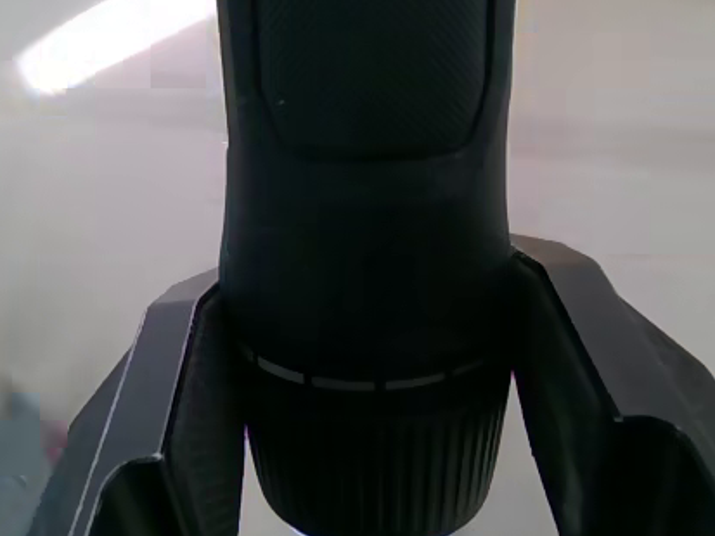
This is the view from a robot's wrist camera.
[request] What's the depth to point (580,306)?
[reply] That's 7.2cm.
[request] Can you measure point (475,95) to point (641,343)?
[reply] Roughly 2.9cm in a straight line.
[request] Point (528,280) — depth?
[reply] Point (528,280) sits about 8.1cm away.
[request] If I'm looking through this camera, how far away is point (475,95)?
[reply] Maybe 6.9cm.
[request] Using depth, how far is point (528,280) from point (476,168)?
[reply] ~1.7cm
[request] For this image, determine the depth of point (476,168).
[reply] About 7.2cm.
[request] How much distance separates the camera from point (641,343)?
[reply] About 6.7cm from the camera.
